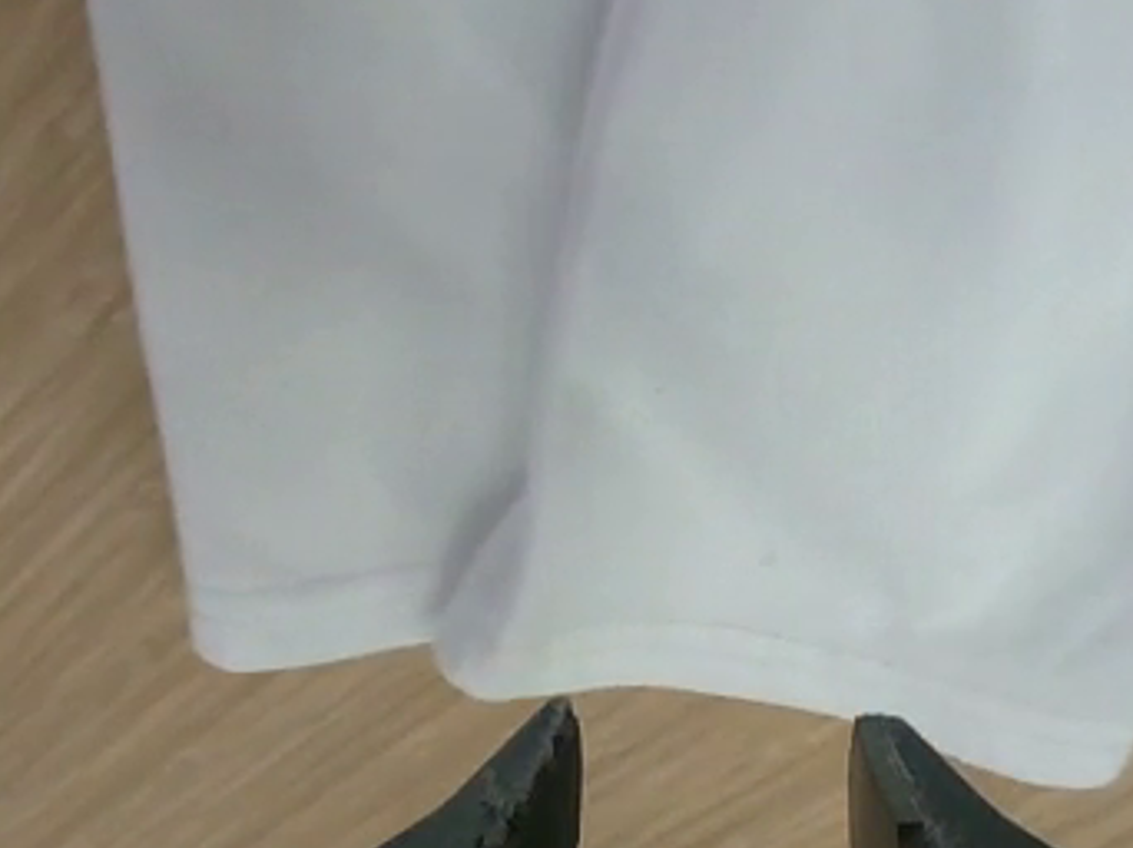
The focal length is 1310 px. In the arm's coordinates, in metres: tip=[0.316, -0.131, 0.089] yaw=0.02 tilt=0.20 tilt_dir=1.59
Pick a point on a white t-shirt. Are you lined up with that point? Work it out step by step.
White t-shirt: pixel (790, 236)
Where the gripper would land: (726, 387)
Offset right in the picture ≈ 0.010 m
Offset up in the picture ≈ 0.026 m
Picture right, in the arm's axes = (cos(yaw), sin(yaw)) = (cos(0.02), sin(0.02)) = (1.000, 0.020)
Picture up, in the arm's axes = (-sin(yaw), cos(yaw)) = (-0.020, 1.000)
Move = offset right * picture right + offset up * picture up = 0.010 * (1.000, 0.020) + 0.026 * (-0.020, 1.000) = (0.009, 0.026) m
Goal = tip + move = (0.316, -0.131) + (0.009, 0.026) = (0.325, -0.105) m
Length of the move = sqrt(0.009^2 + 0.026^2) = 0.028 m
Lined up (within 0.02 m)? 0.028 >= 0.02, so no
